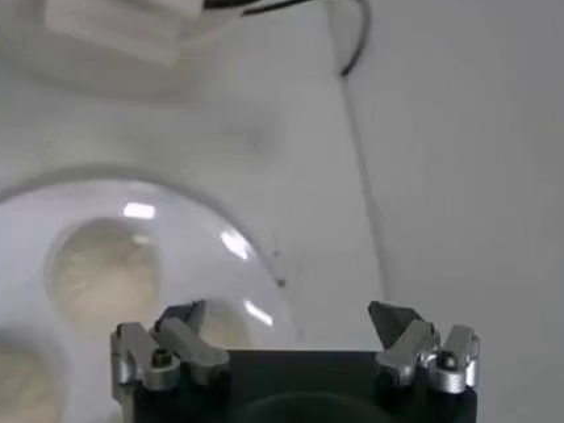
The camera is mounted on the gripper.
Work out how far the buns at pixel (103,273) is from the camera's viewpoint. 33.8 centimetres.
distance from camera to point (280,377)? 15.0 centimetres.
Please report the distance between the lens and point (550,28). 39.7 centimetres.
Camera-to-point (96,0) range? 34.2 centimetres.
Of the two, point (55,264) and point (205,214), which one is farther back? Point (205,214).
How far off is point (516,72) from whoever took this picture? 42.6 centimetres.
